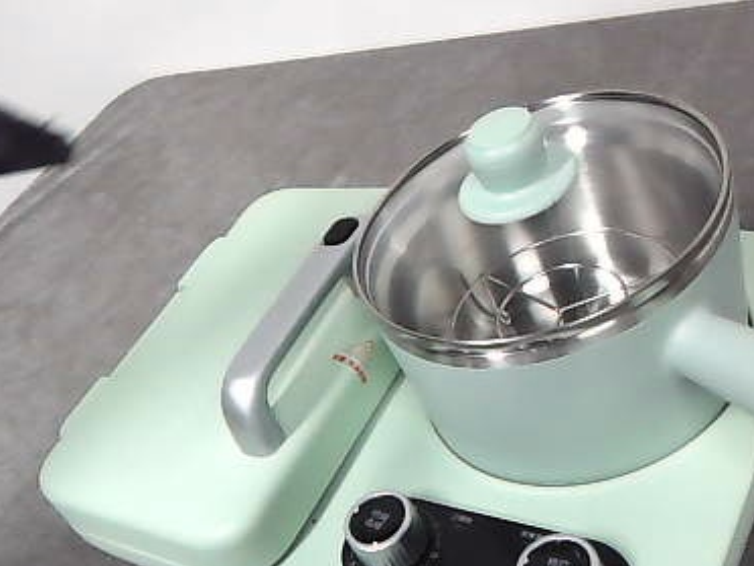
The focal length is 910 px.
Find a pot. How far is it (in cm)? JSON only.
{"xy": [550, 266], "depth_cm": 39.4}
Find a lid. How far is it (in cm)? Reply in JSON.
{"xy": [572, 211], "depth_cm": 39.1}
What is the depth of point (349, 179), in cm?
74.6
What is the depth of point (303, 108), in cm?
86.7
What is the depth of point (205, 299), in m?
0.540
